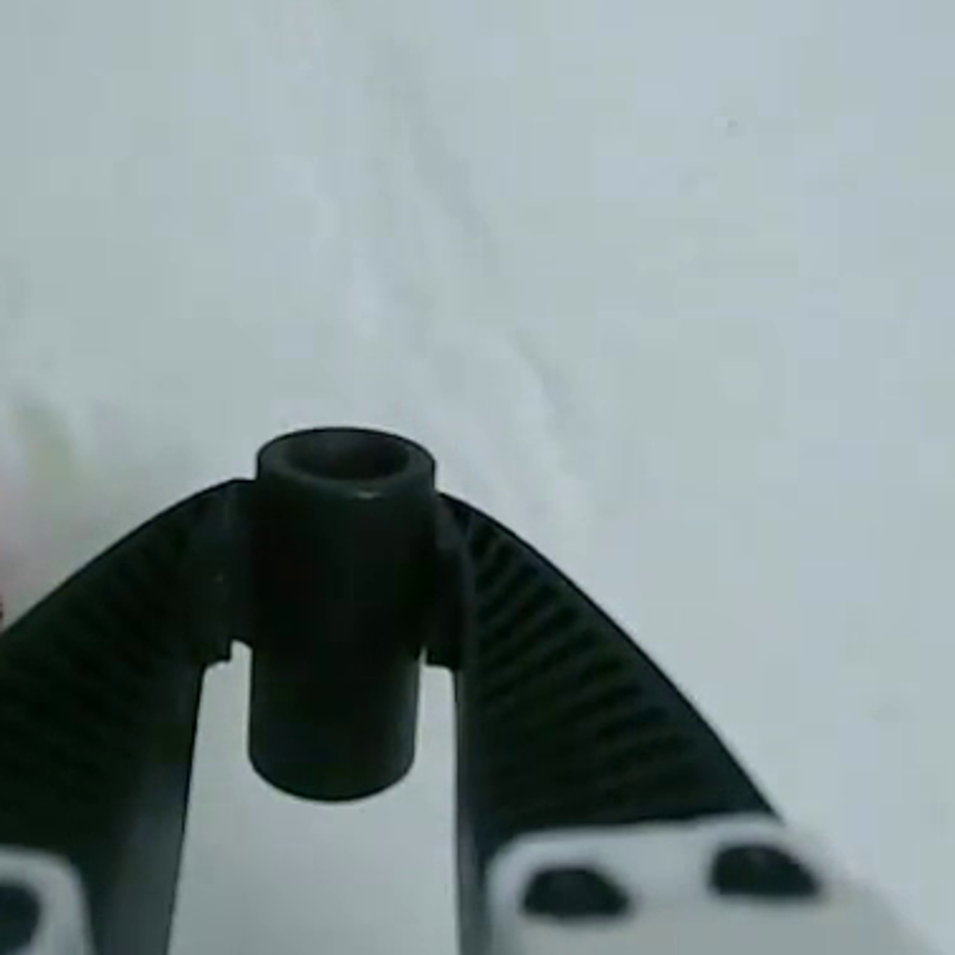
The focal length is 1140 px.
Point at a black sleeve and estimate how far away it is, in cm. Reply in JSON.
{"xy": [342, 625], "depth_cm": 12.1}
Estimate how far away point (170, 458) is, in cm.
19.9
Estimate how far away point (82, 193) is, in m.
0.21
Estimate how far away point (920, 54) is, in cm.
20.0
